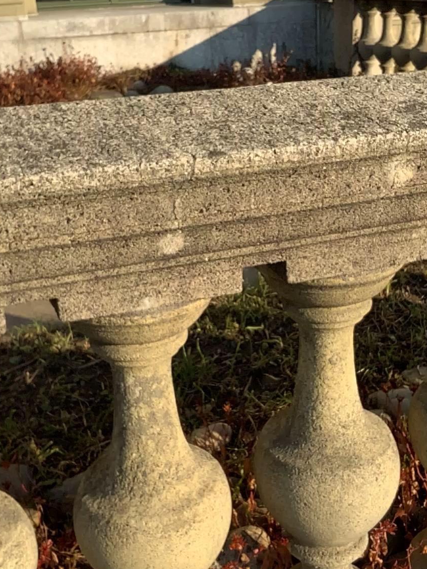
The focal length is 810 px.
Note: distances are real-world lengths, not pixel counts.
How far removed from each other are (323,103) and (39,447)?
106cm

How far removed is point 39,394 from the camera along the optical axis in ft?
6.12

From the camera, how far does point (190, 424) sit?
1.71 meters

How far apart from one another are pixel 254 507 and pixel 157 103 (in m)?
0.73

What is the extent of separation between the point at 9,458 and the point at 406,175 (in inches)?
42.7

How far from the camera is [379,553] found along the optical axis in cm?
129

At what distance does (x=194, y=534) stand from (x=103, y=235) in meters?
0.43

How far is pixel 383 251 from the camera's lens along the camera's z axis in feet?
3.08

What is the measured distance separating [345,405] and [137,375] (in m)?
0.31

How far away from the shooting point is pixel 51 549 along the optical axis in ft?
3.76

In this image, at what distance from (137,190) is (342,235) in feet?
0.88

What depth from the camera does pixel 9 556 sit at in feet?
3.14

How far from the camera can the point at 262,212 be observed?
81 centimetres

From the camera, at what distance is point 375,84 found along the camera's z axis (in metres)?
0.88

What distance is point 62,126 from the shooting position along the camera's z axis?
777mm

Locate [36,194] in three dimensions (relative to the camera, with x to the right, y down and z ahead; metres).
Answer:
(-0.15, -0.08, 0.69)

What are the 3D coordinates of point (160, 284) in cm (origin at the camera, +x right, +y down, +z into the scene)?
(-6, 0, 86)

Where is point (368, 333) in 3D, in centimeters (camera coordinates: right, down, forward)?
(39, 12, 203)
